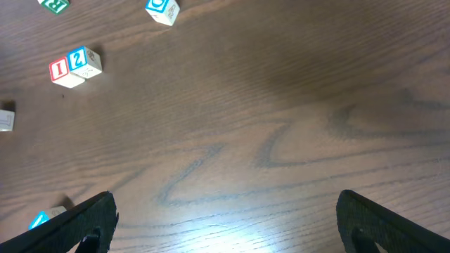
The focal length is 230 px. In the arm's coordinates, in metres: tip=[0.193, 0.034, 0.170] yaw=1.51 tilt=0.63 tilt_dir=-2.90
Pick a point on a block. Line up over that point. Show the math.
Block: at (65, 78)
Spot straight below the gripper: (256, 180)
Error right in the image ≈ -0.262 m
Error up in the image ≈ 0.135 m
Image right, in the arm's axes = (cos(yaw), sin(yaw)) = (cos(1.51), sin(1.51)) = (0.061, 0.998)
Image up, in the arm's axes = (-sin(yaw), cos(yaw)) = (-0.998, 0.061)
Move = error right × image right + error up × image up = -0.262 × (0.061, 0.998) + 0.135 × (-0.998, 0.061) = (-0.151, -0.253) m
New position = tip + move = (0.193, 0.034) + (-0.151, -0.253) = (0.042, -0.219) m
Distance to move = √((-0.151)² + (-0.253)²) = 0.295 m
Lined up before the move (within 0.02 m)? 0.295 ≥ 0.02, so no
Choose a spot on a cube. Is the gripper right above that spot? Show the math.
Cube: at (85, 63)
Spot straight below the gripper: (256, 180)
Error right in the image ≈ -0.225 m
Error up in the image ≈ 0.152 m
Image right, in the arm's axes = (cos(yaw), sin(yaw)) = (cos(1.51), sin(1.51)) = (0.061, 0.998)
Image up, in the arm's axes = (-sin(yaw), cos(yaw)) = (-0.998, 0.061)
Move = error right × image right + error up × image up = -0.225 × (0.061, 0.998) + 0.152 × (-0.998, 0.061) = (-0.165, -0.215) m
New position = tip + move = (0.193, 0.034) + (-0.165, -0.215) = (0.028, -0.181) m
Distance to move = √((-0.165)² + (-0.215)²) = 0.271 m
Lined up (within 0.02 m)? 0.271 ≥ 0.02, so no
